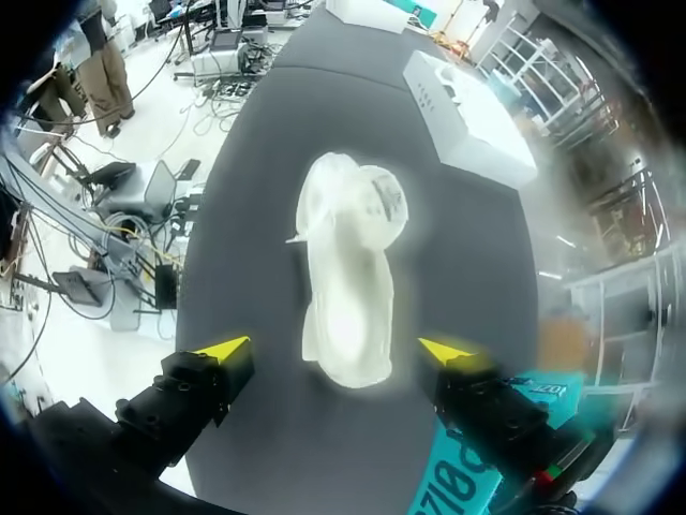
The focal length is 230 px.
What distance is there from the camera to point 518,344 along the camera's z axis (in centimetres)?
33.3

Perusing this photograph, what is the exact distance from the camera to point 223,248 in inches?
10.91

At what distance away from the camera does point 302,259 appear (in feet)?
0.96

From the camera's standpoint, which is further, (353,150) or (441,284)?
(353,150)

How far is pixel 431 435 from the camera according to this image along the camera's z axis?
0.26 meters

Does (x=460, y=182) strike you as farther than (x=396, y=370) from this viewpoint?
Yes

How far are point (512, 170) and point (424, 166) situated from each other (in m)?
0.24

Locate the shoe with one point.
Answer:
(345, 267)

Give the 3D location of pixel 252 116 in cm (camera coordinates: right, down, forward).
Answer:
(-15.6, -26.6, 34.2)

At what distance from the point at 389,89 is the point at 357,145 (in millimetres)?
261

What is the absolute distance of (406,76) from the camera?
0.47 m

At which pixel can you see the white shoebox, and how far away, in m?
[473, 107], 0.366 m

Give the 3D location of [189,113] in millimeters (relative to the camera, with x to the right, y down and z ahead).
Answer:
(-1090, -1081, 1157)

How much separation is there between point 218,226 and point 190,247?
0.165 feet

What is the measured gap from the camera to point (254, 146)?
326 millimetres

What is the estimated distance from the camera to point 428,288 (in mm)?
320

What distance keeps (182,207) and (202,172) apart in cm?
34.0

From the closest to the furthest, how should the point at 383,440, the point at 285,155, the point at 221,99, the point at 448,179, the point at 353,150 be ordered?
the point at 383,440 < the point at 285,155 < the point at 353,150 < the point at 448,179 < the point at 221,99

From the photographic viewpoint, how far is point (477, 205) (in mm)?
391
